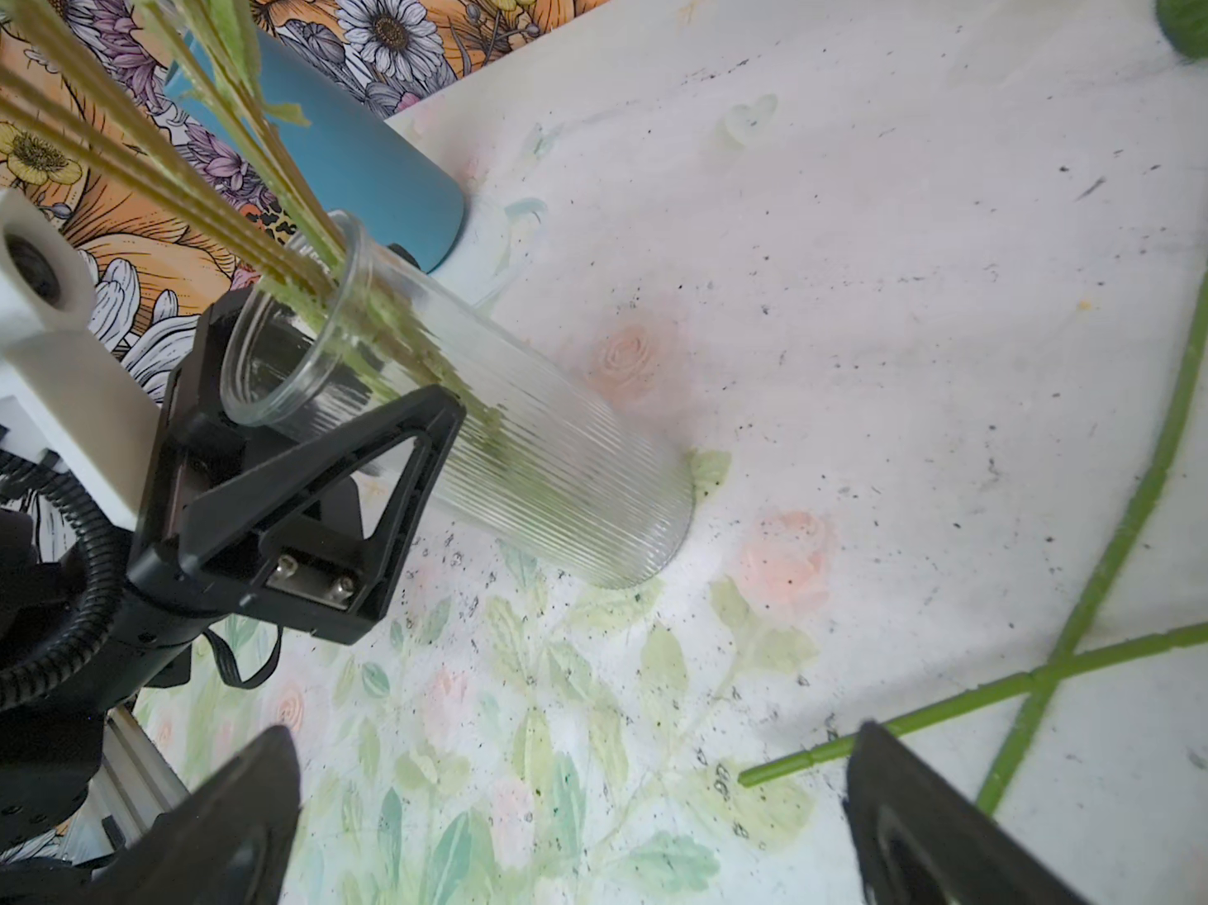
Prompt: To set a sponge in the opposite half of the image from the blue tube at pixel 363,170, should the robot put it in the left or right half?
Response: Right

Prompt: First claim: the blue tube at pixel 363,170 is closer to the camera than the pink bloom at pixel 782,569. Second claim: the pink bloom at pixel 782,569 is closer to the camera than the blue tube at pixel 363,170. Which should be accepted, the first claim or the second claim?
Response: The second claim

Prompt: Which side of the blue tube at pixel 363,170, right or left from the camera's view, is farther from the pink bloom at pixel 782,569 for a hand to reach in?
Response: Left

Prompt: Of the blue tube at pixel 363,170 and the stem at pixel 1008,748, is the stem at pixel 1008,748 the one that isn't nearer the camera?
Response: No

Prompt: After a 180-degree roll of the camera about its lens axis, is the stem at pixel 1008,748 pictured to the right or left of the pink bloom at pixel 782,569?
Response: Left

